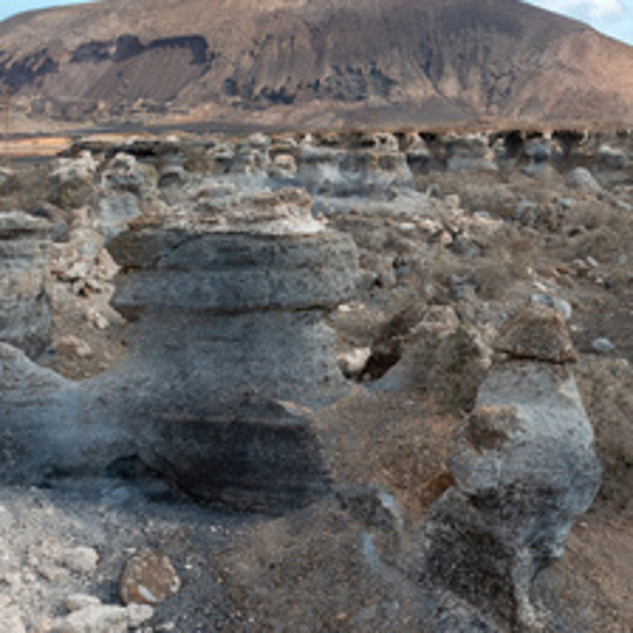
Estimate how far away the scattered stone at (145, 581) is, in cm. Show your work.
Opposite edges: (118, 580), (180, 580)
True size: about 27.1 cm
Size in the image = 180 - 118 = 62 px
Focal length: about 1030 px
Depth = focal length * true size / size in the image = 1030 * 27.1 / 62 = 450.2 cm
